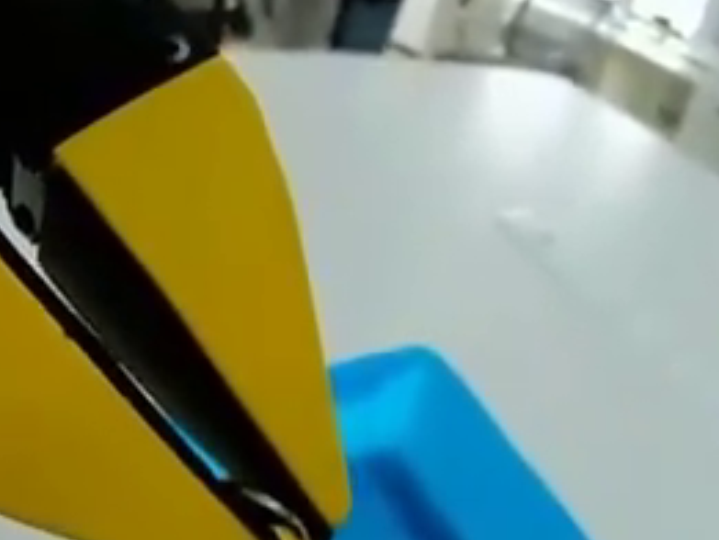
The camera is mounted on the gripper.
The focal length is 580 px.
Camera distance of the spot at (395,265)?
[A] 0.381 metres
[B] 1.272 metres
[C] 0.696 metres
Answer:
A
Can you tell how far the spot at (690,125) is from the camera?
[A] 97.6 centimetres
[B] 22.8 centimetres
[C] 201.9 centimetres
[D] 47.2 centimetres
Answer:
C
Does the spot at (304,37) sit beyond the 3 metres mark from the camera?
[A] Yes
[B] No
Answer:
B
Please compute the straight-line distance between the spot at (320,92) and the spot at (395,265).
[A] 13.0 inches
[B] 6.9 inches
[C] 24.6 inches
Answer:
A
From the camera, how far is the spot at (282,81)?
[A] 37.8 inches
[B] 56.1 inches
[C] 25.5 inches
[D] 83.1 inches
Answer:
C
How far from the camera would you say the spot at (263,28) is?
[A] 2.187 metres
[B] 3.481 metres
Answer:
A
